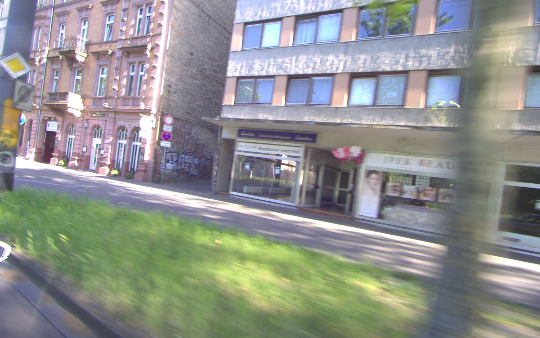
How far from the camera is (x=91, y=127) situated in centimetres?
2011

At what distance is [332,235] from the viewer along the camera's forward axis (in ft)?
28.0

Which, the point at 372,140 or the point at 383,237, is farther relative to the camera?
the point at 372,140

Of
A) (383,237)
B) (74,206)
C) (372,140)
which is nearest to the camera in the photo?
(74,206)

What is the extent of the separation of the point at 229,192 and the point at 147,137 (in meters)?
6.11

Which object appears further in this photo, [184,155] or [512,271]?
[184,155]

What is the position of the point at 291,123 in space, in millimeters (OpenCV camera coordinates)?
(828, -2086, 11327)

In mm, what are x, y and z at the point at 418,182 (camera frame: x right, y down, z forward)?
(12234, 479, 23108)

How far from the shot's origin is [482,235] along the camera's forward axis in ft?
5.08

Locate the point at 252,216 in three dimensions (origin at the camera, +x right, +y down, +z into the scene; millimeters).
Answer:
(-673, 1391, 10017)

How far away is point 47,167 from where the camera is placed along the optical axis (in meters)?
19.7

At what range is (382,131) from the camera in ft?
34.1

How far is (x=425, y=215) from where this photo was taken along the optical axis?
10.9 meters

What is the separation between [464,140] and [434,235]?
34.1ft

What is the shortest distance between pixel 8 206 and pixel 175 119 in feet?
44.6

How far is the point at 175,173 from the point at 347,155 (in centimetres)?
1192

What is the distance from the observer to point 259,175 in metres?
28.6

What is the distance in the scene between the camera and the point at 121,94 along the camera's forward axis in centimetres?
1840

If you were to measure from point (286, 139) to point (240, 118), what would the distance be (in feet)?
9.45

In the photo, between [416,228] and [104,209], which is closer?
[104,209]

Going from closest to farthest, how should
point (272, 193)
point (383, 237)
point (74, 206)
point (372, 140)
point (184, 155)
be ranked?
point (74, 206)
point (383, 237)
point (372, 140)
point (272, 193)
point (184, 155)

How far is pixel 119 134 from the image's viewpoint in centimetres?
1893

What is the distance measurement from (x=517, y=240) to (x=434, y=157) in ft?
11.9
